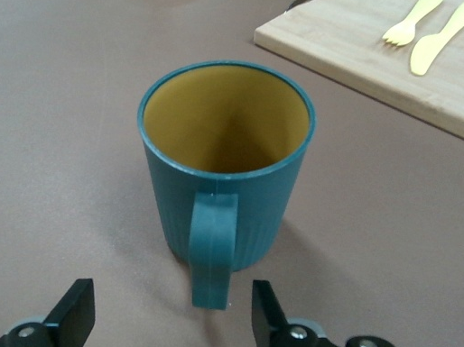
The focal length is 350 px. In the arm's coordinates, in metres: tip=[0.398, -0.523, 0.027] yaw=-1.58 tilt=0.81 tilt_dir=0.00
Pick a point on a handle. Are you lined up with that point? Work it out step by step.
Handle: at (214, 217)
Going straight down, the gripper lands at: (177, 331)
Offset right in the picture ≈ 0.020 m
Offset up in the picture ≈ 0.016 m
Picture right, in the arm's axes = (cos(yaw), sin(yaw)) = (cos(-1.58), sin(-1.58)) = (-0.009, -1.000)
Picture up, in the arm's axes = (-sin(yaw), cos(yaw)) = (1.000, -0.009)
Move = offset right · picture right + offset up · picture up = 0.020 · (-0.009, -1.000) + 0.016 · (1.000, -0.009) = (0.016, -0.020) m
New position = tip + move = (0.398, -0.523) + (0.016, -0.020) = (0.414, -0.543) m
Distance to move = √(0.016² + (-0.020)²) = 0.026 m
Lined up (within 0.02 m)? 0.026 ≥ 0.02, so no
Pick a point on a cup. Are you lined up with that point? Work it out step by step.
Cup: at (226, 125)
Going straight down, the gripper lands at: (177, 331)
Offset right in the picture ≈ 0.032 m
Offset up in the picture ≈ 0.105 m
Picture right, in the arm's axes = (cos(yaw), sin(yaw)) = (cos(-1.58), sin(-1.58)) = (-0.009, -1.000)
Picture up, in the arm's axes = (-sin(yaw), cos(yaw)) = (1.000, -0.009)
Move = offset right · picture right + offset up · picture up = 0.032 · (-0.009, -1.000) + 0.105 · (1.000, -0.009) = (0.105, -0.033) m
New position = tip + move = (0.398, -0.523) + (0.105, -0.033) = (0.503, -0.556) m
Distance to move = √(0.105² + (-0.033)²) = 0.110 m
Lined up (within 0.02 m)? 0.110 ≥ 0.02, so no
